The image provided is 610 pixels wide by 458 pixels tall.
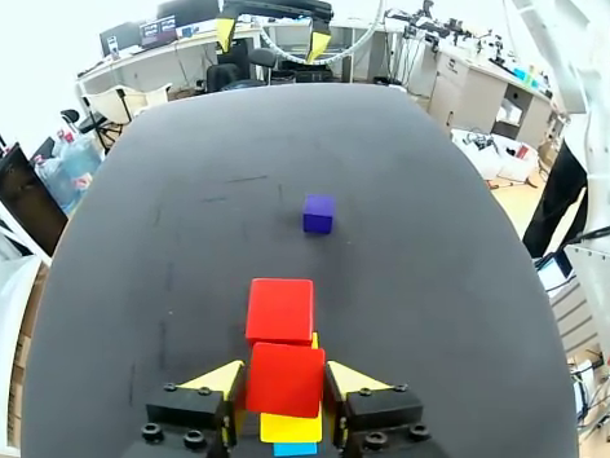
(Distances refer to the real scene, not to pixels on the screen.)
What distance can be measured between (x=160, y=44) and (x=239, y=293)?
7.945ft

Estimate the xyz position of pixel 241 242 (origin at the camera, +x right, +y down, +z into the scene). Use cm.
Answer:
(-7.0, 1.4, 29.4)

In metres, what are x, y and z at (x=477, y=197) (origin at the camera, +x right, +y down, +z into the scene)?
(0.270, -0.057, 0.364)

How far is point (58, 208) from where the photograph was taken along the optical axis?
1275 millimetres

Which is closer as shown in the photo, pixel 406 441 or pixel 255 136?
pixel 406 441

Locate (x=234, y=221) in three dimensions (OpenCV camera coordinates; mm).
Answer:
(-82, -9, 313)

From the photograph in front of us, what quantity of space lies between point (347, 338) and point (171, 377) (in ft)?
0.54

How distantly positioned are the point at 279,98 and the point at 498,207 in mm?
470

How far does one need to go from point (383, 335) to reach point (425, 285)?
77mm

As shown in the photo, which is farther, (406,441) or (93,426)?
(93,426)

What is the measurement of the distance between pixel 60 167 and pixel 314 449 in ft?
6.75

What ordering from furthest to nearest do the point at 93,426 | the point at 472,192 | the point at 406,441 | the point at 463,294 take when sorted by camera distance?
the point at 472,192 > the point at 463,294 > the point at 93,426 > the point at 406,441

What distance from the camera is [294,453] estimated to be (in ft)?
0.46

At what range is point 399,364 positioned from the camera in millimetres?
211

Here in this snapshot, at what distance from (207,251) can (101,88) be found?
3191mm

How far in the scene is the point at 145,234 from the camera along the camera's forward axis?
0.983 ft

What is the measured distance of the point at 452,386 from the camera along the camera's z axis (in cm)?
19.4

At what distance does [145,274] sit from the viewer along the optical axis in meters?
0.26

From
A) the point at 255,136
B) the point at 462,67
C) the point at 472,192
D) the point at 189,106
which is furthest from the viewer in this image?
the point at 462,67

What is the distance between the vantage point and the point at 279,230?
0.31 m

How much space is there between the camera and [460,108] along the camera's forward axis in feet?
5.12

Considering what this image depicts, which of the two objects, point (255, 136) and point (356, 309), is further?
point (255, 136)

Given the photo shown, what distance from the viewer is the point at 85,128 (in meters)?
1.43
